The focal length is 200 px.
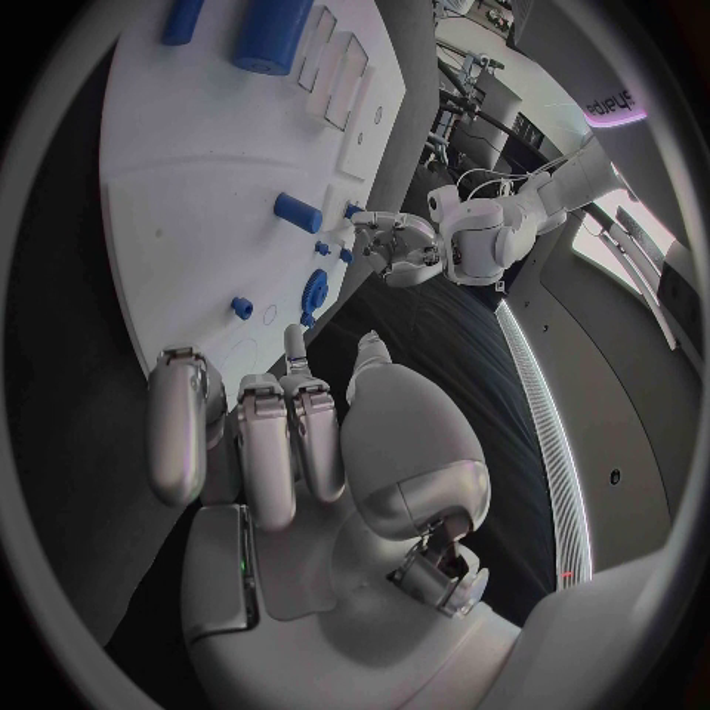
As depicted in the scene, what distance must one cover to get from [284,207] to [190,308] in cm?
8.7

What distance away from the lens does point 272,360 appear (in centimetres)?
27.6

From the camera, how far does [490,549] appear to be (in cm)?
64.1

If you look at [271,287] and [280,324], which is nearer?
[271,287]

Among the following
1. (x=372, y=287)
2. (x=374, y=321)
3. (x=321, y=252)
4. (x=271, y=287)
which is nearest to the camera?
(x=271, y=287)

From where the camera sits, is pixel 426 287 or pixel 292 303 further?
pixel 426 287

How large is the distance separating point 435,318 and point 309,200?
5.130 ft

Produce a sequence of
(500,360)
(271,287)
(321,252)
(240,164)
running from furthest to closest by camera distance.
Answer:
1. (500,360)
2. (321,252)
3. (271,287)
4. (240,164)

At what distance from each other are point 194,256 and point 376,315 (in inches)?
46.07

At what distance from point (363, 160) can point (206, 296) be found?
246 millimetres

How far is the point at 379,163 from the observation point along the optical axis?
28.5 centimetres

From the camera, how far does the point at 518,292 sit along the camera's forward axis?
2.243 m

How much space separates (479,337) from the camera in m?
1.767

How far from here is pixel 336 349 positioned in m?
0.947

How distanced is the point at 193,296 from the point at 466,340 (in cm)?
186.8

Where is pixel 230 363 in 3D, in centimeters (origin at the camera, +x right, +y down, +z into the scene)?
(-12.1, 0.7, 18.1)

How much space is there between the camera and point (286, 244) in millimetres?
170

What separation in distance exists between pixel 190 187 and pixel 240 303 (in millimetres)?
76

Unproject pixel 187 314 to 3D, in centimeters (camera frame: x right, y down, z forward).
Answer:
(-10.1, -2.0, 9.9)

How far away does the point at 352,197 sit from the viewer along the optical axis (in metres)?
0.262

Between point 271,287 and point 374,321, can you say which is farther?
point 374,321

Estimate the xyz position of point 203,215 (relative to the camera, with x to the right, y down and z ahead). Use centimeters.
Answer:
(-8.0, -6.1, 8.1)

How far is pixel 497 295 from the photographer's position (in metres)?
2.472
